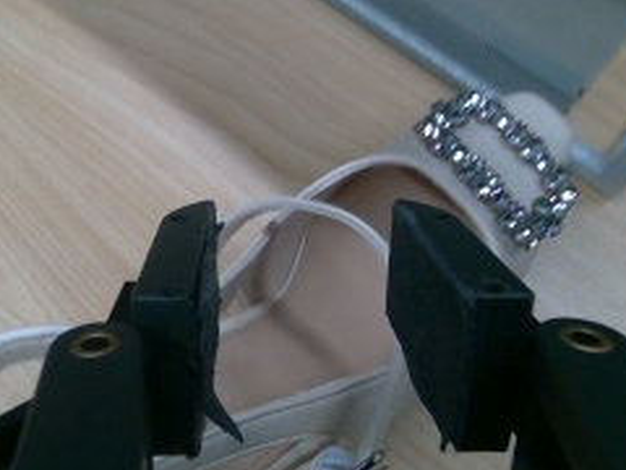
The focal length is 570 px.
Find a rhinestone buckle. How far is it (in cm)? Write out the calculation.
Pixel: (533, 220)
Endpoints: (444, 99), (560, 227)
Apparent size = √((560 - 444)² + (227 - 99)²) = 173 px
Physical size ≈ 5.7 cm
Distance from the camera = focal length · physical size / apparent size = 570 · 5.7 / 173 = 18.8 cm
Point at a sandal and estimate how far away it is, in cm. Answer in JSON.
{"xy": [478, 160], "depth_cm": 19.1}
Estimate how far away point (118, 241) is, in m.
0.228
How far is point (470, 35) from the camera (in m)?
0.256
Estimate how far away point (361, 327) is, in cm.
21.2
